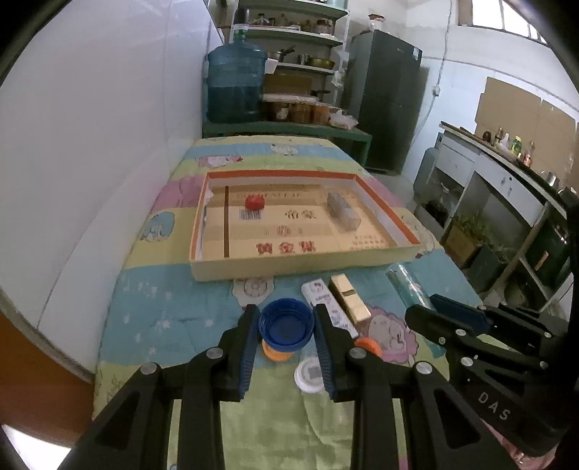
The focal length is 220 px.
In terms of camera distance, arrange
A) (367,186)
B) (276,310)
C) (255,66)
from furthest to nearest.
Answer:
(255,66), (367,186), (276,310)

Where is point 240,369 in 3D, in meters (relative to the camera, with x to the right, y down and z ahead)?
(-0.018, 0.048, 0.069)

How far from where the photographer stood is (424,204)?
1.43m

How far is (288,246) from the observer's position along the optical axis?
28.6 cm

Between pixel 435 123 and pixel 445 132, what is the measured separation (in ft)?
2.67

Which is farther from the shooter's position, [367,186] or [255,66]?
[255,66]

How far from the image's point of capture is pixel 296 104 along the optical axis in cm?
93.3

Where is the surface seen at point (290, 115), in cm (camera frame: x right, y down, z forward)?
(0.7, -58.2, 97.0)

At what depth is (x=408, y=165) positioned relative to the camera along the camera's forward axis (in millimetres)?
2140

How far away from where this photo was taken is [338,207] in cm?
34.8

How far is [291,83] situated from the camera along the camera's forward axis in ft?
3.03

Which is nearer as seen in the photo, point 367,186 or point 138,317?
point 138,317

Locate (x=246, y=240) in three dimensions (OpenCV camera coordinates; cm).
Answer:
(-5.5, 0.7, 28.3)

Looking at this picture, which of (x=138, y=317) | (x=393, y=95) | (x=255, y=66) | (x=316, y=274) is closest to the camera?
(x=138, y=317)

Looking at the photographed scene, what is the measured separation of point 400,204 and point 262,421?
46.6cm

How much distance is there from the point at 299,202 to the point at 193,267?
22.0 centimetres

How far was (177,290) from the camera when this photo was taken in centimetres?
21.1

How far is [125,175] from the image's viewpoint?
0.24m

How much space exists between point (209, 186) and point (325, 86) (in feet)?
7.08

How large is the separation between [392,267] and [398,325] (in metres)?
0.10

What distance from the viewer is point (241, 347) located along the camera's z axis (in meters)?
0.08

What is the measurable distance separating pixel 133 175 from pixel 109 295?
0.18m
